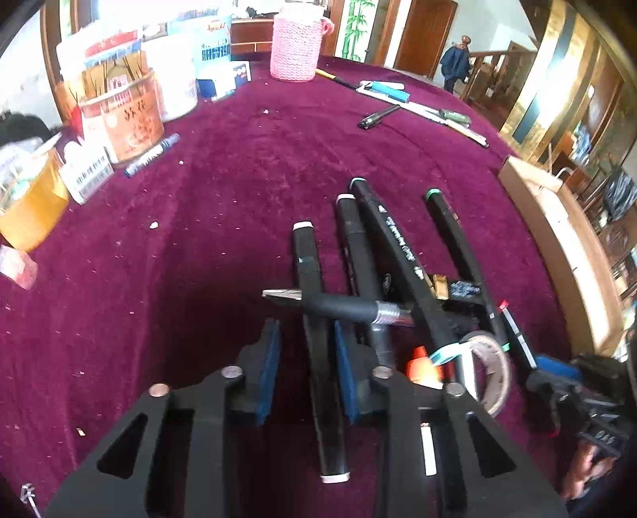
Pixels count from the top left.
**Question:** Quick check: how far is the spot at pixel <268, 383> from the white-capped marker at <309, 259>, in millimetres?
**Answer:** About 75mm apart.

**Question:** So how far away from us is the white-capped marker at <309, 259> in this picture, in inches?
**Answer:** 5.5in.

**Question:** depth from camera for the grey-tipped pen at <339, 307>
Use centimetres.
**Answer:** The camera is 10.9cm from the grey-tipped pen at <339, 307>.

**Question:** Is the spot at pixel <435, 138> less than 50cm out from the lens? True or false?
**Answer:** True

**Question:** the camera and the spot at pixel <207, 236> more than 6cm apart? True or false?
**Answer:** True

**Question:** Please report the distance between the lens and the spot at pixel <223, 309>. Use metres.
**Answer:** Its depth is about 0.129m.

